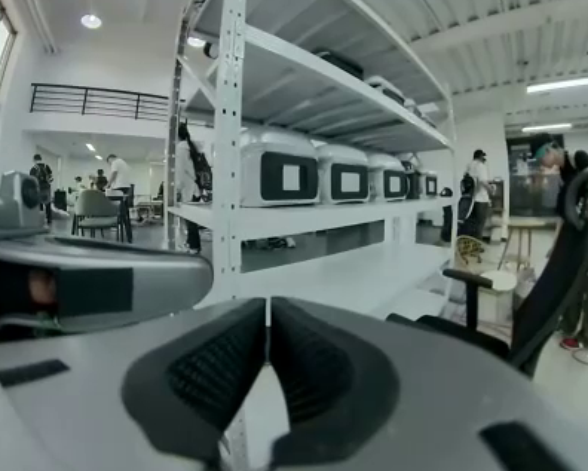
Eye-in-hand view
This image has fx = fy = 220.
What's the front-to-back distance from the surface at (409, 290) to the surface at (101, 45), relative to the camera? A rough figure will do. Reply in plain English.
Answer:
The gap is 215 centimetres.
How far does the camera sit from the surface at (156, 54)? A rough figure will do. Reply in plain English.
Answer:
Around 410 centimetres.
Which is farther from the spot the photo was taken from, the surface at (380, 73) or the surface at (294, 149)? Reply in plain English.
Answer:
The more distant is the surface at (380, 73).
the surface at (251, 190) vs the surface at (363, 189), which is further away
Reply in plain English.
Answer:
It would be the surface at (363, 189).
